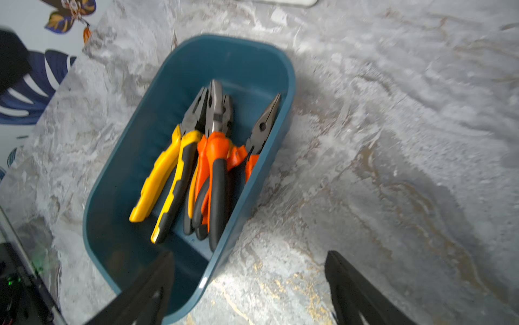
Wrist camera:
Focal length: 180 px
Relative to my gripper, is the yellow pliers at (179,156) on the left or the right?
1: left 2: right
1
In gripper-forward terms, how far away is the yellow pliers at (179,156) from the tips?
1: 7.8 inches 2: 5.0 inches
2
